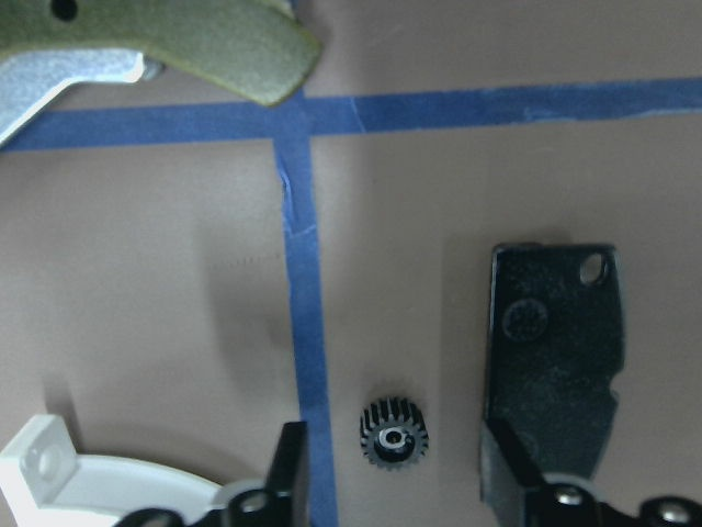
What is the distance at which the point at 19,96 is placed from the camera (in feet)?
0.41

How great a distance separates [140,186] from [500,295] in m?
0.11

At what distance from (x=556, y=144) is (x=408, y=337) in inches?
2.82

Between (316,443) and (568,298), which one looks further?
(316,443)

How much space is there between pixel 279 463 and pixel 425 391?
0.06 metres

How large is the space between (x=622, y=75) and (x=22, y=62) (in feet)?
0.50

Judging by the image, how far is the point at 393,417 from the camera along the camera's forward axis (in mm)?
161

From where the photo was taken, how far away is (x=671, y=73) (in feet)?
0.45

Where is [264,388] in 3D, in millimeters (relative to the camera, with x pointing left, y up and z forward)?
(29, -40, 166)

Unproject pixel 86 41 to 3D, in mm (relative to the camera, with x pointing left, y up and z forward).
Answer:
(62, 52, 117)

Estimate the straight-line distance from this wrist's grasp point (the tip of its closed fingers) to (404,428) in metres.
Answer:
0.007

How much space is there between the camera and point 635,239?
15.2 cm

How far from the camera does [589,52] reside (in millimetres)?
136

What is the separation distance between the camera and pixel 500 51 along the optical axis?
13.5 cm

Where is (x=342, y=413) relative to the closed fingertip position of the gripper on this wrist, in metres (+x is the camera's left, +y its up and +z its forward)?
(0.016, 0.008, 0.009)

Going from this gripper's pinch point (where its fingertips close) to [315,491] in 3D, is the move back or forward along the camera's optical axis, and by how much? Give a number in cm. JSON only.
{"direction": "forward", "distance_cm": 1.9}

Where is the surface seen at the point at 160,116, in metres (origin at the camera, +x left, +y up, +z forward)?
(0.053, 0.041, 0.139)

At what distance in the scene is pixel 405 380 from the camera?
0.17 meters

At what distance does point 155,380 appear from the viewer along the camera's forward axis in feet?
0.54

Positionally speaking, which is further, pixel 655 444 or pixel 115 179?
pixel 655 444

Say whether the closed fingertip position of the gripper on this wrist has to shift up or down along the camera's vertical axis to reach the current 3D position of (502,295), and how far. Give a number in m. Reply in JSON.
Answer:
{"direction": "up", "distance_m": 0.049}

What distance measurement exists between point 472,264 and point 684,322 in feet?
0.24

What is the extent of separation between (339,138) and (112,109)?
0.203ft

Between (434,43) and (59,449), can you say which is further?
(59,449)

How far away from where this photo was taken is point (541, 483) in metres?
0.12
